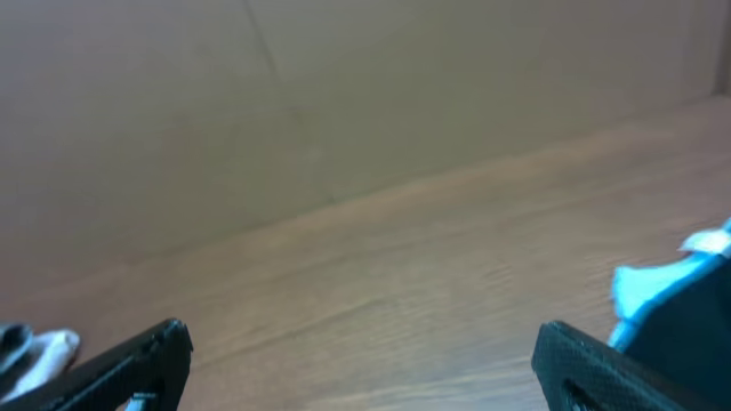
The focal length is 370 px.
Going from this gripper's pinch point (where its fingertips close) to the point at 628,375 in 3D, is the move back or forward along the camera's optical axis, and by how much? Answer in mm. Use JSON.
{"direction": "back", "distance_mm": 31}

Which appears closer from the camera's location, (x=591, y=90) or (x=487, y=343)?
(x=487, y=343)

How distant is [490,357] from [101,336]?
0.59m

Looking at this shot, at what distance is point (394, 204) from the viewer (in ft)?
2.08

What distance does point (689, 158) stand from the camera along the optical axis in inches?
19.84

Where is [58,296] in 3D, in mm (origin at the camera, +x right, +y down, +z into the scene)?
(-610, 186, 738)

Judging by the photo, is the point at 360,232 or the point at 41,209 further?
the point at 41,209

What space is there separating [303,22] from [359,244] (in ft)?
1.09

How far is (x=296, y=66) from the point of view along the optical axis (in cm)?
54.9

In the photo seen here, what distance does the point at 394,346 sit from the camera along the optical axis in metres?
0.41

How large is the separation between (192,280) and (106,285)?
0.710 feet

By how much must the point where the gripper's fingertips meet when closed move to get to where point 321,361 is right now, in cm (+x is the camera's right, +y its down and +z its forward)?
(-4.6, 14.5, 32.8)

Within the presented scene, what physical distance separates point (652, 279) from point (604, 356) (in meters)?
0.39

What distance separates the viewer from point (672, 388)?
0.06 meters

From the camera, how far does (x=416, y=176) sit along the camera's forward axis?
66.3 centimetres

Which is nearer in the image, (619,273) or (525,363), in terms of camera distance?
(525,363)

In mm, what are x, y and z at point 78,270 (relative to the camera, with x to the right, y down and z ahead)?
(-582, 136, 753)

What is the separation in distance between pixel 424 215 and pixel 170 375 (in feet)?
1.70

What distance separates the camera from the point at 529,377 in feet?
1.11

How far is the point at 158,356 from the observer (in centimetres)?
8.0

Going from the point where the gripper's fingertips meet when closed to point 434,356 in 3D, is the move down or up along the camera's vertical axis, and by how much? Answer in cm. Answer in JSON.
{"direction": "down", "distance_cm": 12.5}

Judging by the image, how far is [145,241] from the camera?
2.351 feet

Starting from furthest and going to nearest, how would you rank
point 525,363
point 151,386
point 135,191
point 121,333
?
point 135,191
point 121,333
point 525,363
point 151,386

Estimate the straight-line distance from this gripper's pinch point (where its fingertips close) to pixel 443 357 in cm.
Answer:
32.4

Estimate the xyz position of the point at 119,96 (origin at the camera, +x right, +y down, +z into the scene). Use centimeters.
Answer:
(-36.9, -16.4, 55.9)

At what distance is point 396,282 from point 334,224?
194 millimetres

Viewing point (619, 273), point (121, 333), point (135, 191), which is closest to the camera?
point (619, 273)
